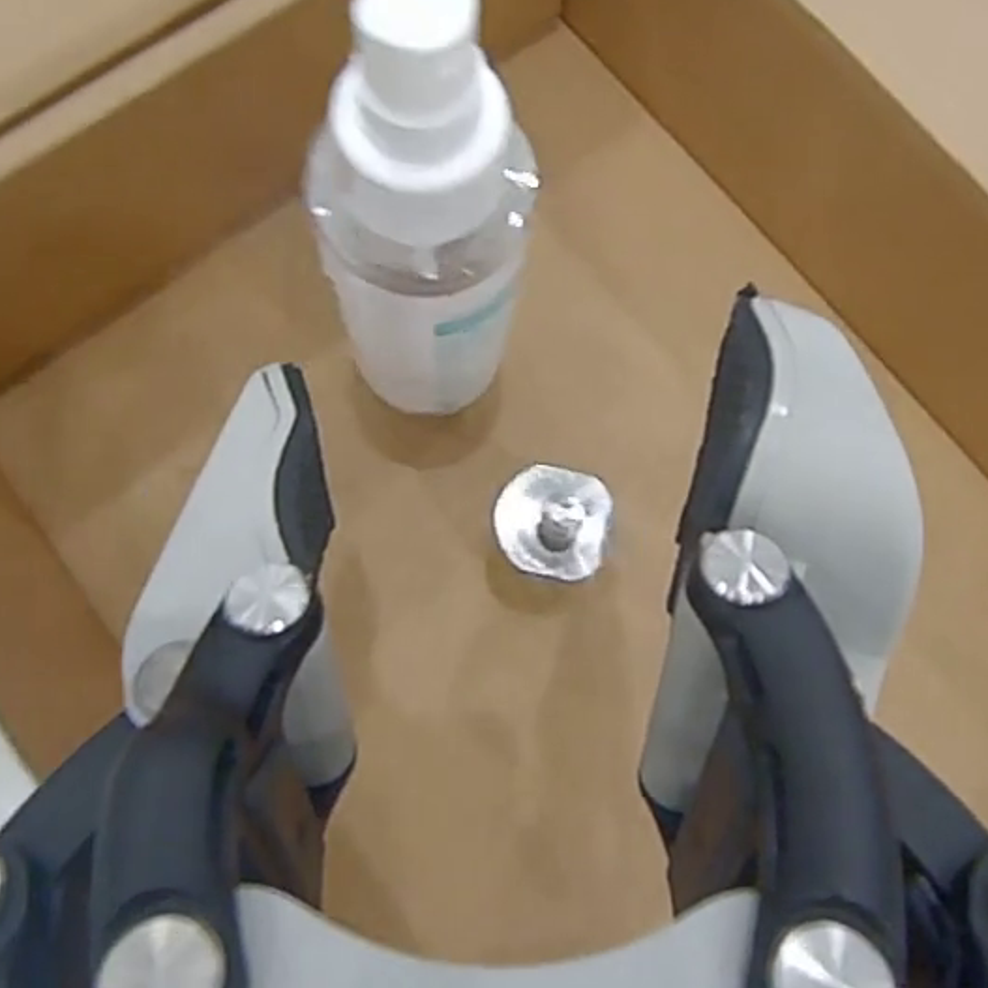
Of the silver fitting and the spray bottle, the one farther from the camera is the silver fitting.
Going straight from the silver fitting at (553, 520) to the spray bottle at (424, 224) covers 7 cm.
